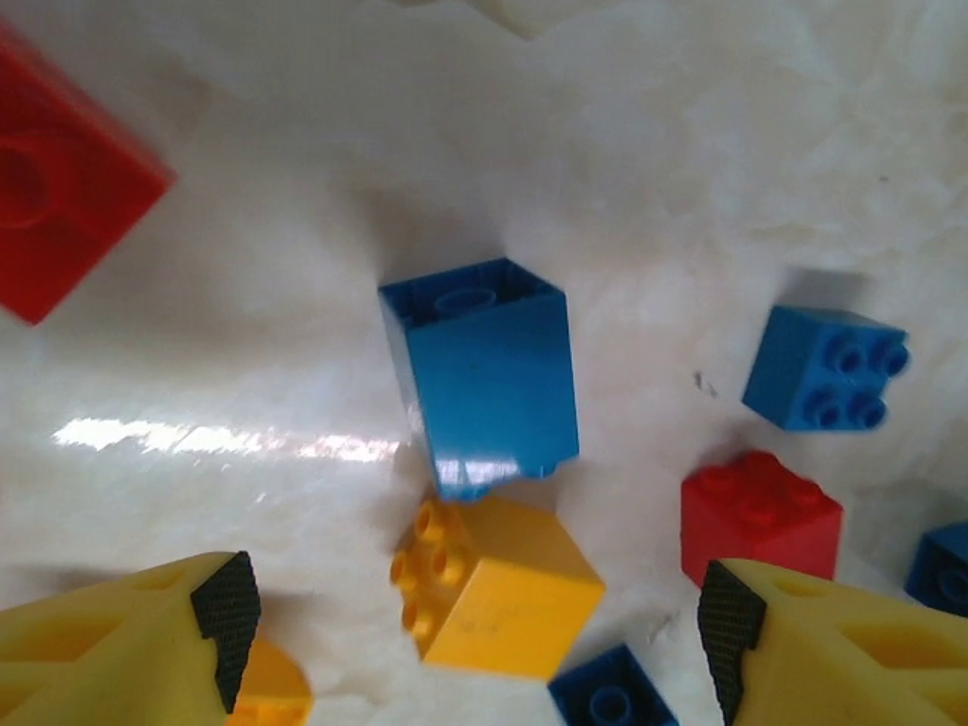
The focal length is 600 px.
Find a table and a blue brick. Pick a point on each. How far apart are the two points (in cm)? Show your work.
Table: pixel (681, 121), depth ≈ 14.1 cm
Blue brick: pixel (484, 378), depth ≈ 11.4 cm
Gap in the image plane ≈ 7.7 cm
Depth gap = 14.1 − 11.4 = 2.7 cm
Total distance = √(gap in the image plane² + depth gap²) = √(7.7² + 2.7²) = 8.2 cm
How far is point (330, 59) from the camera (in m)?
0.114
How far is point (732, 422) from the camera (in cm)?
18.3
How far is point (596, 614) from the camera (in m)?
0.197
